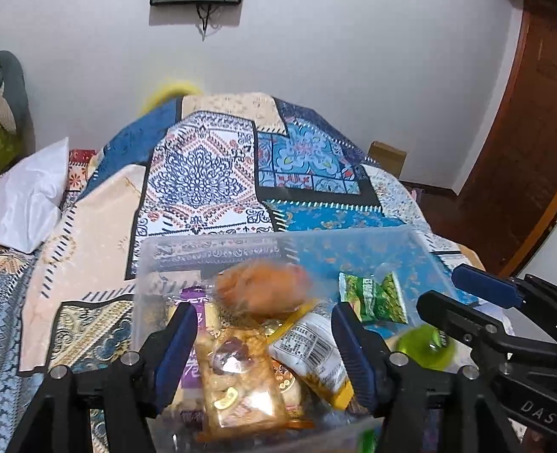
> how far is it the surface at (370, 30) to the surface at (465, 161)
(in inches) Return JSON.
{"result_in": 53.0}
> what depth is the orange cracker pack at (240, 378) at
(in inches) Return JSON.
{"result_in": 5.3}
